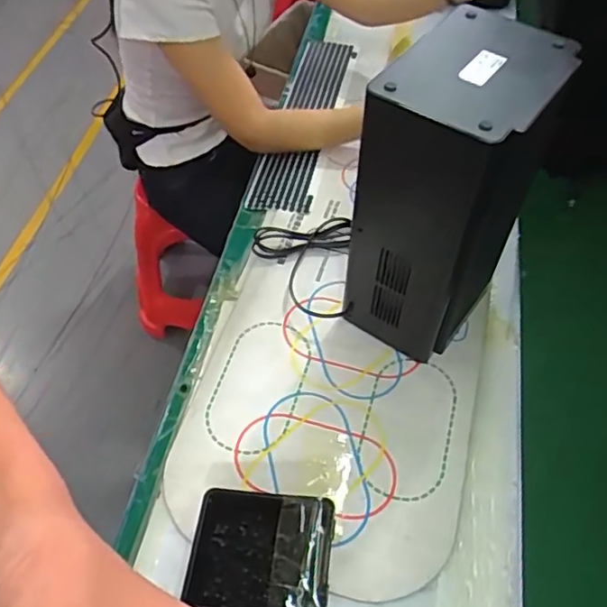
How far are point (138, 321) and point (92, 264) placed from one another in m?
0.286

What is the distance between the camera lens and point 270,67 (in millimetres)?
1745

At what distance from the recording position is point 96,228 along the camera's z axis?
1859mm

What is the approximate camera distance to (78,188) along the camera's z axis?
187.8 centimetres

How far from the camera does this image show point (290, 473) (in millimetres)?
697

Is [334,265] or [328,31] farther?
[328,31]

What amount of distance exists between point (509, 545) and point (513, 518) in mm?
32

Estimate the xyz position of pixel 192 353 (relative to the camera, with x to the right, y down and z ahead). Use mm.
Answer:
(-147, 66, 797)

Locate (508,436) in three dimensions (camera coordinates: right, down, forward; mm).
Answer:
(243, 158, 712)

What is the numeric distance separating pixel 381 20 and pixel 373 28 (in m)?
0.018

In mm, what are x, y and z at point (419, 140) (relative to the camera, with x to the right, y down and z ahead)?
(109, -153, 569)

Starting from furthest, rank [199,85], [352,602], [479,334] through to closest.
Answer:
[199,85]
[479,334]
[352,602]

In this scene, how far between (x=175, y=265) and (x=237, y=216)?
0.899m

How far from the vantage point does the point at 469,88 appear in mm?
561

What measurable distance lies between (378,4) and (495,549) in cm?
93.5

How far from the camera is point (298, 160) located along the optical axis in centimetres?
100.9

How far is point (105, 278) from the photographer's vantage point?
5.982 ft

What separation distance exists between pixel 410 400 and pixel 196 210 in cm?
65.4

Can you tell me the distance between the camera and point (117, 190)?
5.927 ft

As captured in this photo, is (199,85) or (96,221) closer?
(199,85)

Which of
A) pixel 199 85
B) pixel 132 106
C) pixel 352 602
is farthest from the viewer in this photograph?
pixel 132 106

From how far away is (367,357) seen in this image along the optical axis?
79.3 cm

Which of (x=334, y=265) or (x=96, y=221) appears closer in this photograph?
(x=334, y=265)
